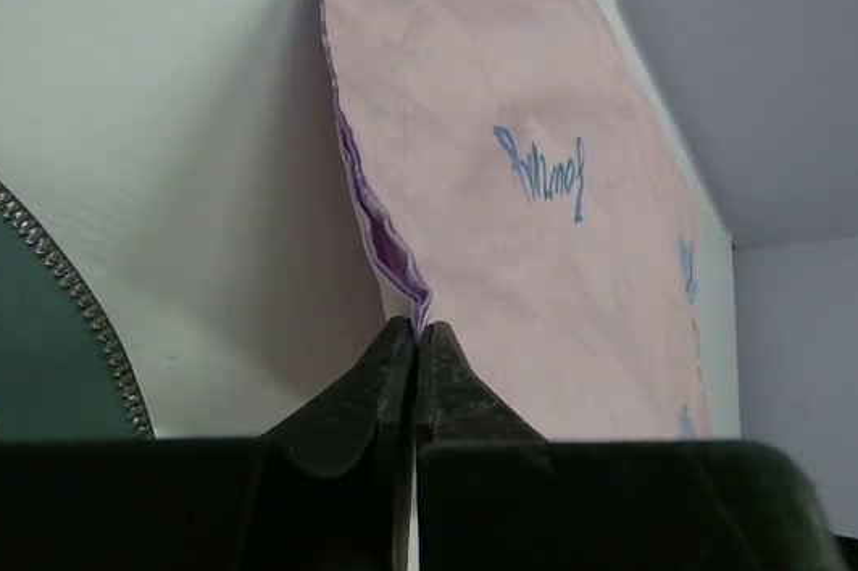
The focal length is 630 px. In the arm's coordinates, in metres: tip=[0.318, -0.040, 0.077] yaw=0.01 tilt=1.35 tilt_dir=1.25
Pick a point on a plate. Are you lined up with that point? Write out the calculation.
Plate: pixel (28, 362)
Spot straight below the gripper: (243, 355)
Offset right in the picture ≈ -0.064 m
Offset up in the picture ≈ -0.010 m
Picture right, in the arm's axes = (cos(yaw), sin(yaw)) = (cos(0.01), sin(0.01)) = (1.000, 0.010)
Picture up, in the arm's axes = (-sin(yaw), cos(yaw)) = (-0.010, 1.000)
Move = offset right * picture right + offset up * picture up = -0.064 * (1.000, 0.010) + (-0.010) * (-0.010, 1.000) = (-0.064, -0.011) m
Target = tip + move = (0.318, -0.040) + (-0.064, -0.011) = (0.254, -0.051) m
Distance to move = sqrt((-0.064)^2 + (-0.011)^2) = 0.065 m
Lined up (within 0.02 m)? 0.065 >= 0.02, so no
